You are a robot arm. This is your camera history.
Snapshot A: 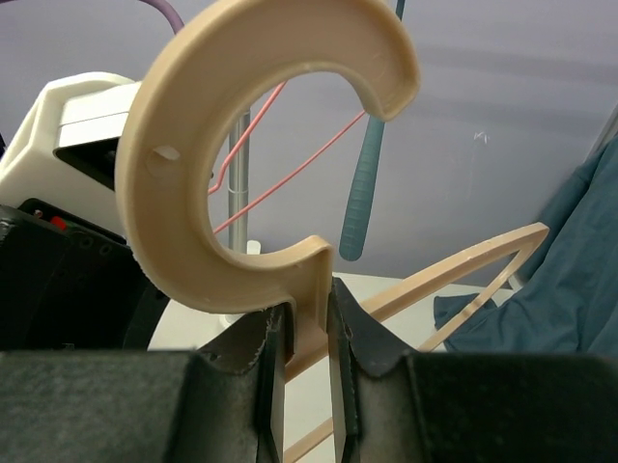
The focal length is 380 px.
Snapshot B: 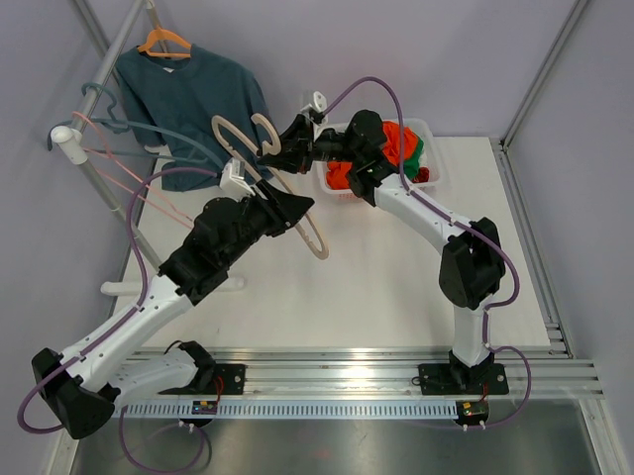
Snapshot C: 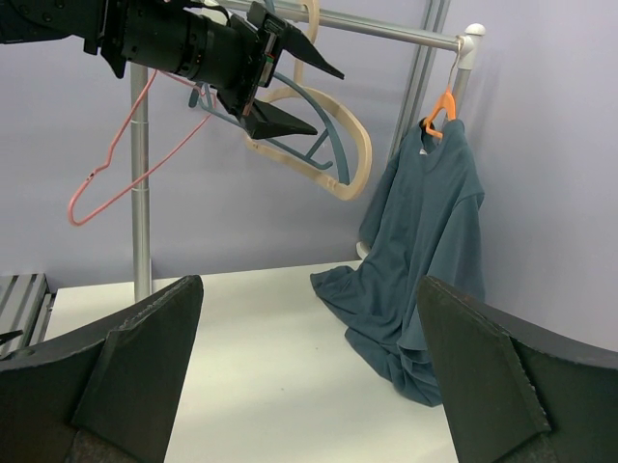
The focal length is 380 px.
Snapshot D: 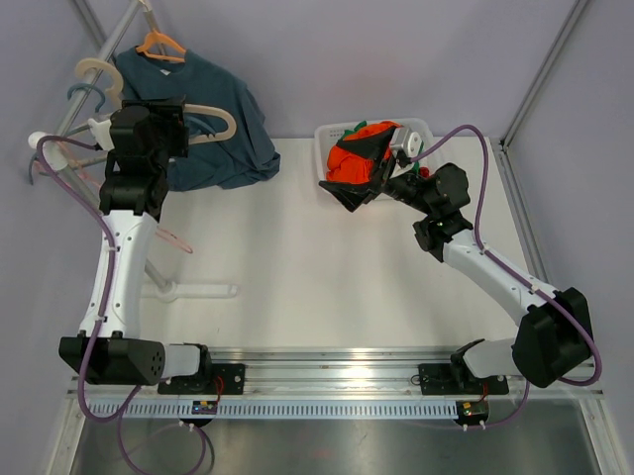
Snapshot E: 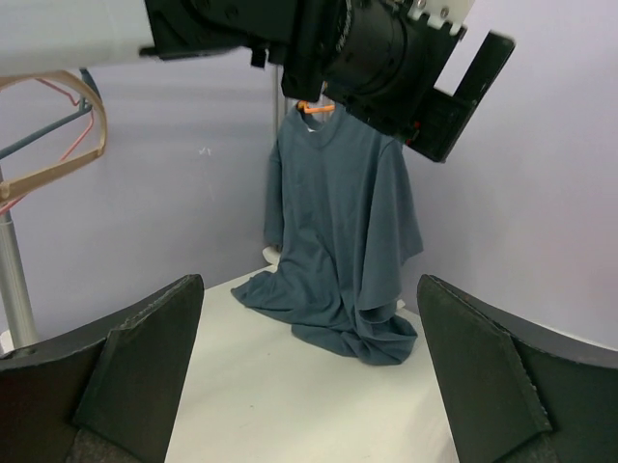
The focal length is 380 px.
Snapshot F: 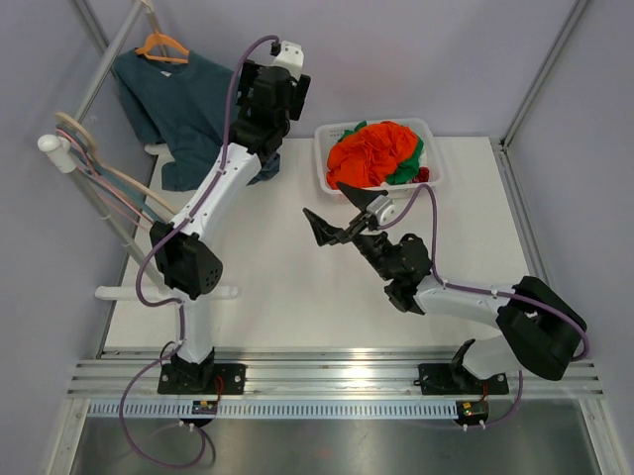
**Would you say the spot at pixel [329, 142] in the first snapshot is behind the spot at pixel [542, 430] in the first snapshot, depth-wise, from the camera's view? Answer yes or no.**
Yes.

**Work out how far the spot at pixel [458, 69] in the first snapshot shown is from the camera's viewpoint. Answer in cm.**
~52.5 centimeters.

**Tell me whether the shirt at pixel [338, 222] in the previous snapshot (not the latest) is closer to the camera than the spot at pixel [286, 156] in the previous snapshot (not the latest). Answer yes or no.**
Yes.

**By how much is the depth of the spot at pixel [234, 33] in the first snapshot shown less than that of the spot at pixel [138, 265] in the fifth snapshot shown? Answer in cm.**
65.1 centimeters.

